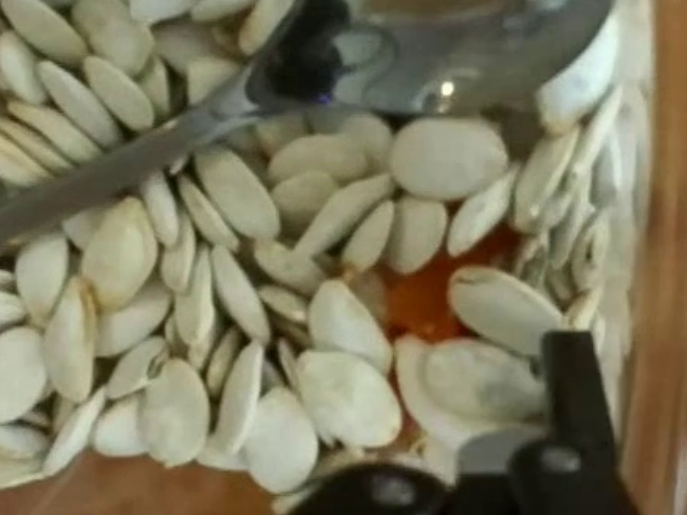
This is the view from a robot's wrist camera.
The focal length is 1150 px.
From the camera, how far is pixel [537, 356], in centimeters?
17.4 cm
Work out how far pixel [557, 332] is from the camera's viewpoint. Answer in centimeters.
16.2 cm
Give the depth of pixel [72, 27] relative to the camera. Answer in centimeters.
18.7 cm
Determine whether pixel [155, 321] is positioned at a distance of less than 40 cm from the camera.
yes
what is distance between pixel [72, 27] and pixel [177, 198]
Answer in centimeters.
3.1 cm
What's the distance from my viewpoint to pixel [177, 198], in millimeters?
195 mm
